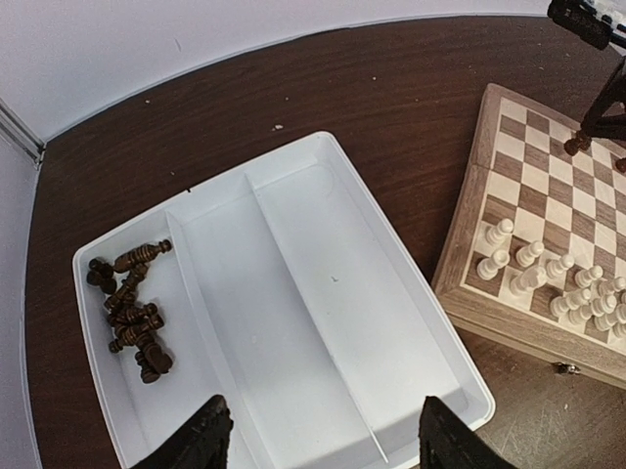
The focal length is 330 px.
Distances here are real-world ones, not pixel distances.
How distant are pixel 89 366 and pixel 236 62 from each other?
422mm

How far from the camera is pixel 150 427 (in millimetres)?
224

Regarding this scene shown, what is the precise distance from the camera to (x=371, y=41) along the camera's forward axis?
0.409m

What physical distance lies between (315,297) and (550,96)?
0.419 meters

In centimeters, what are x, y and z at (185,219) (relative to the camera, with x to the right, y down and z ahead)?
(-12.9, -2.3, 29.3)

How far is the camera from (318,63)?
0.390 metres

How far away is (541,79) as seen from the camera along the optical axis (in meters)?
0.368

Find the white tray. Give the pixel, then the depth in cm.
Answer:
(323, 142), 28.8 cm

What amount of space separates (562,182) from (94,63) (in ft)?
2.019

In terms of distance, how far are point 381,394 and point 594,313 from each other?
17.7 centimetres

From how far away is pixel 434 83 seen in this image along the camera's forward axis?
0.364m

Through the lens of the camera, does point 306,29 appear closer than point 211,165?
No

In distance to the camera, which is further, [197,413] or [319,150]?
[319,150]

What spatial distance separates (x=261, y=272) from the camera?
0.275m

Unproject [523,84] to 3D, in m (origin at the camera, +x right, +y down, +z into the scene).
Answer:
(0.281, -0.222, 0.363)

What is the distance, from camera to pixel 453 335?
20.8cm

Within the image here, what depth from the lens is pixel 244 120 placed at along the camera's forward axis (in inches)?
13.96

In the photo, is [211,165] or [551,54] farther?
[551,54]
